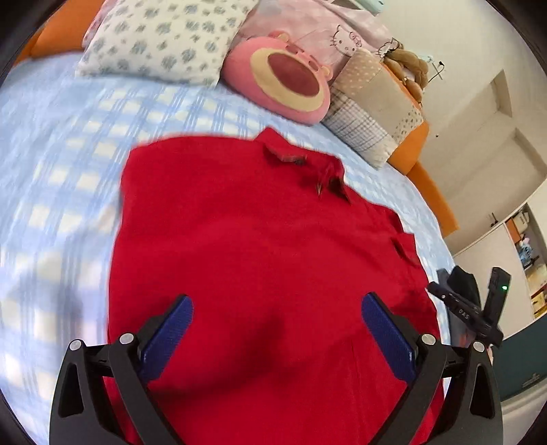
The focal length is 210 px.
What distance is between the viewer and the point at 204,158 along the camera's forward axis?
234 mm

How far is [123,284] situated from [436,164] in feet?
8.772

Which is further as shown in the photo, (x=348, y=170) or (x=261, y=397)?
(x=348, y=170)

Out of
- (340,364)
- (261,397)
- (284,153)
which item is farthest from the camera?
(284,153)

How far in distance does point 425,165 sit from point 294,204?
2314 mm

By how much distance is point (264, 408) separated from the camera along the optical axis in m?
0.125

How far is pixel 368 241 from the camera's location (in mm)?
284

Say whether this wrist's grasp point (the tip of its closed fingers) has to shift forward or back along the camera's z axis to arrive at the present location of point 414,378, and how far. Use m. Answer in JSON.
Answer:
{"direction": "back", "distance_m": 0.079}

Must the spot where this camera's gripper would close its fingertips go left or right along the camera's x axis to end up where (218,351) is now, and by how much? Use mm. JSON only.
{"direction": "left", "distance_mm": 41}

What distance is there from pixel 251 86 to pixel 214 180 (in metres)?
0.401

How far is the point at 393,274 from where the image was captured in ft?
0.988

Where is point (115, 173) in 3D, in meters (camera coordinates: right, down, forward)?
(-0.192, -0.075, 0.190)

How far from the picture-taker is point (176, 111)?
0.291 m

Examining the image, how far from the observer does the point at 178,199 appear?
0.189m

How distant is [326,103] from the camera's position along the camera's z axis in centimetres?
55.5

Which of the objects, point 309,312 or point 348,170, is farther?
point 348,170

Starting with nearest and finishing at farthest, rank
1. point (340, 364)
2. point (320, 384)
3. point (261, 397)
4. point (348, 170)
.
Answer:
point (261, 397)
point (320, 384)
point (340, 364)
point (348, 170)

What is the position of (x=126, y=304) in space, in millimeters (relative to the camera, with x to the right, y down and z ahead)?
(-106, 48, 117)

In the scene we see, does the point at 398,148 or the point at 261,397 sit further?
the point at 398,148

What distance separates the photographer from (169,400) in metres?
0.100

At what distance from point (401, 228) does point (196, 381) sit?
505 millimetres

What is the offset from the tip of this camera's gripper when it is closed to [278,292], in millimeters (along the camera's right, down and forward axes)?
(3, 13, 43)

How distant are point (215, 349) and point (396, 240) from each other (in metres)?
0.346

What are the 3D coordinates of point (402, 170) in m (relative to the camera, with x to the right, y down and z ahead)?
(0.730, -0.380, 1.015)

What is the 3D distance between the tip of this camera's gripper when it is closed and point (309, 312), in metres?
0.067

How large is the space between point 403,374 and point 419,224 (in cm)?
84.5

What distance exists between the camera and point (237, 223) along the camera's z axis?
0.204m
